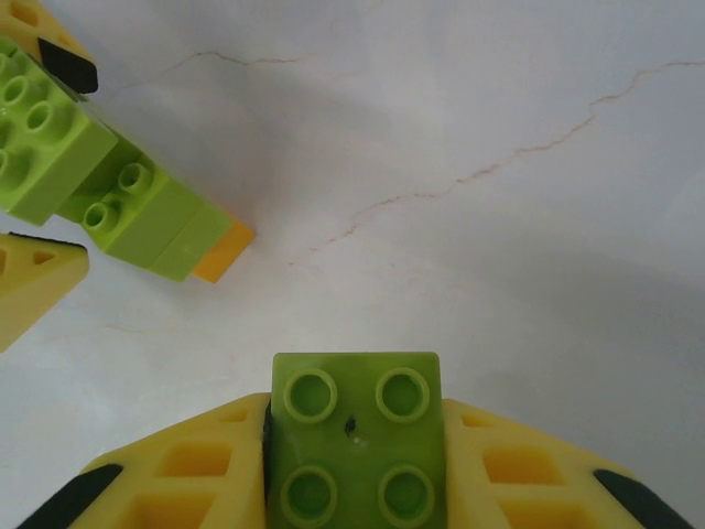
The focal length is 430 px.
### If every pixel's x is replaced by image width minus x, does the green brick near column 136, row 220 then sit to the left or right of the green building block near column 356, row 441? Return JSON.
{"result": "right"}

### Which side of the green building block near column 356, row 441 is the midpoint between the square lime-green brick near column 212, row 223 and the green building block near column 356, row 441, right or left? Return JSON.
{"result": "left"}

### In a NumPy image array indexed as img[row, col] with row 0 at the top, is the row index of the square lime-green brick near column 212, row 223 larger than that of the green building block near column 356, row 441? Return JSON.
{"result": "no"}

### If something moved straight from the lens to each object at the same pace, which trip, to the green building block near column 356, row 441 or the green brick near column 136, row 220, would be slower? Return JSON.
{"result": "the green brick"}

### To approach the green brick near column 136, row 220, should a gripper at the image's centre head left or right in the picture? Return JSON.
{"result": "left"}

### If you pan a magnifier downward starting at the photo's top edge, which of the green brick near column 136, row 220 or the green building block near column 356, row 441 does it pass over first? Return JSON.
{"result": "the green brick"}

